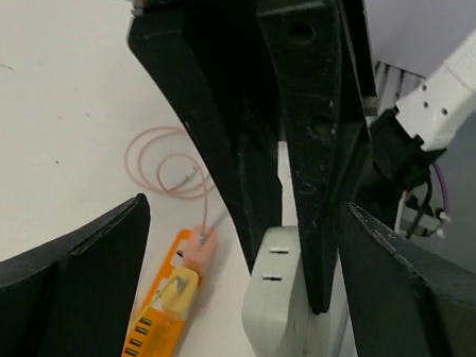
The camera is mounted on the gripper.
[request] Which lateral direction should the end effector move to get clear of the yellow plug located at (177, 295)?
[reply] Right
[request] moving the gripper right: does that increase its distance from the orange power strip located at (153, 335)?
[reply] Yes
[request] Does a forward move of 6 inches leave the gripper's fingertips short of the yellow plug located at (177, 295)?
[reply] No
